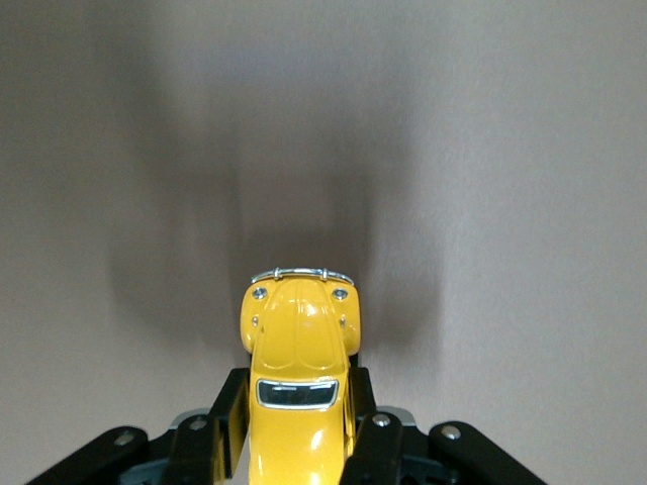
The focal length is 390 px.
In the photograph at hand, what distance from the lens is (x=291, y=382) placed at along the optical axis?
0.424 feet

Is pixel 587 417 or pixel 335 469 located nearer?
pixel 335 469

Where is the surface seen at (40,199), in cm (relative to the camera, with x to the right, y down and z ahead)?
(-12.1, -1.9, 16.4)

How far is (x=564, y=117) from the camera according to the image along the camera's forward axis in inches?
5.91

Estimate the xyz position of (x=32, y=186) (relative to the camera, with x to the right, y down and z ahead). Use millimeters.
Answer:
(-124, -24, 164)

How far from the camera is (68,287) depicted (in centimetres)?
16.9

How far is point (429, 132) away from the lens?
153 millimetres

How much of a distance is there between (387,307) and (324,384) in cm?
4.8

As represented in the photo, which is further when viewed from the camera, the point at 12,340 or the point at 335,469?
the point at 12,340

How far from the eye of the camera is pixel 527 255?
158 millimetres

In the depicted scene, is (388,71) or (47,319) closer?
(388,71)

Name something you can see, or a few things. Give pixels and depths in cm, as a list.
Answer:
- car (297, 390): 12.8 cm

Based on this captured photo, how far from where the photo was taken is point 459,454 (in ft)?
0.324

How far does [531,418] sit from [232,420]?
0.419 feet

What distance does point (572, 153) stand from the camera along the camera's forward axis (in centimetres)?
15.2

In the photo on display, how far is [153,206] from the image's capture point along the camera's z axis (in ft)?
0.532

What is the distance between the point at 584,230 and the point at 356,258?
0.092m
